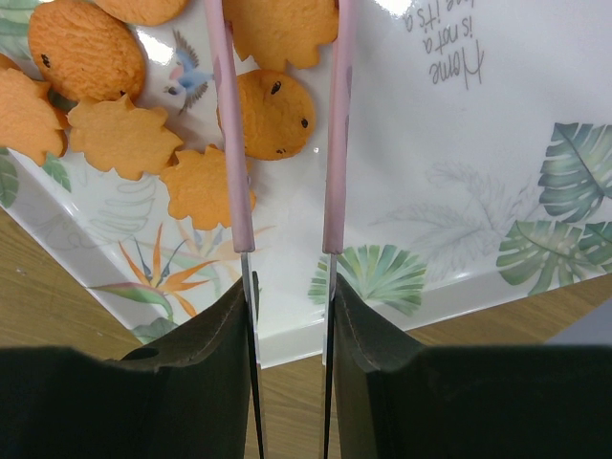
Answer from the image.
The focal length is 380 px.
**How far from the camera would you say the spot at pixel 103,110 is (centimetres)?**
14.3 centimetres.

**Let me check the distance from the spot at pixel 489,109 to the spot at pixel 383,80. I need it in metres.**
0.050 metres.

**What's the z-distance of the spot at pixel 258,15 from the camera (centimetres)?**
13.2 centimetres.

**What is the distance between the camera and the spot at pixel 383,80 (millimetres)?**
158 millimetres.

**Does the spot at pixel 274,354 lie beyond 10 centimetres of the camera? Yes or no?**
Yes.

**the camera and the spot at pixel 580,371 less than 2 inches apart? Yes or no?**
Yes.

